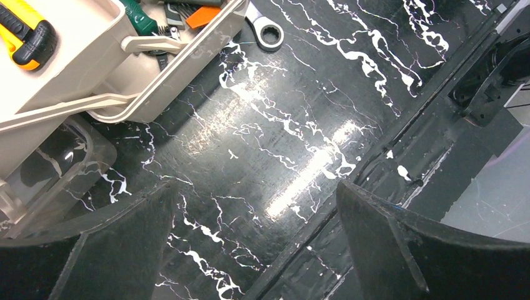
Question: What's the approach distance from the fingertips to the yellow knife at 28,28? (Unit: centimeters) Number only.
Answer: 11.2

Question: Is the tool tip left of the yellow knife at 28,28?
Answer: no

